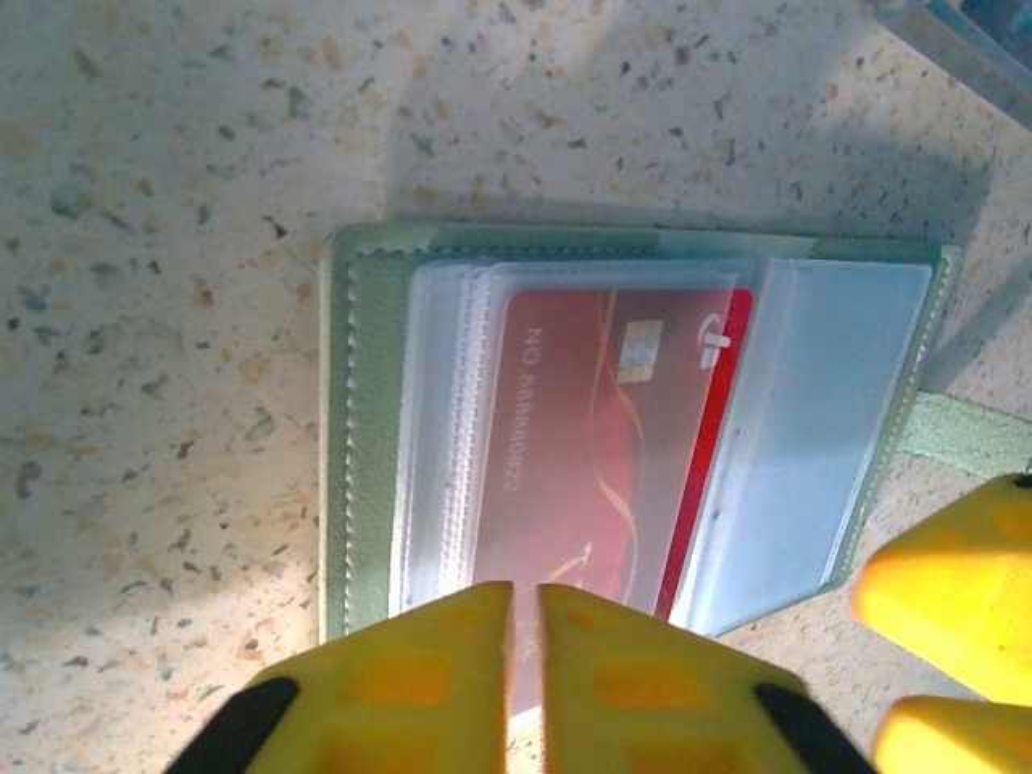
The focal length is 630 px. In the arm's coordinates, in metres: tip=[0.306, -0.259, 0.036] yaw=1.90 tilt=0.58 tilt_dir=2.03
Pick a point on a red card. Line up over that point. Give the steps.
Red card: pixel (605, 453)
Spot straight below the gripper: (473, 558)
Gap right in the image ~ 0.027 m
Gap up in the image ~ 0.013 m
Image right, in the arm's axes = (cos(yaw), sin(yaw)) = (cos(1.90), sin(1.90)) = (-0.323, 0.946)
Image up, in the arm's axes = (-sin(yaw), cos(yaw)) = (-0.946, -0.323)
Move = gap right * image right + gap up * image up = 0.027 * (-0.323, 0.946) + 0.013 * (-0.946, -0.323) = (-0.021, 0.021) m
Target = tip + move = (0.306, -0.259) + (-0.021, 0.021) = (0.285, -0.238) m
Length of the move = sqrt((-0.021)**2 + 0.021**2) = 0.030 m
Lined up to begin with (within 0.02 m)? 0.030 >= 0.02, so no
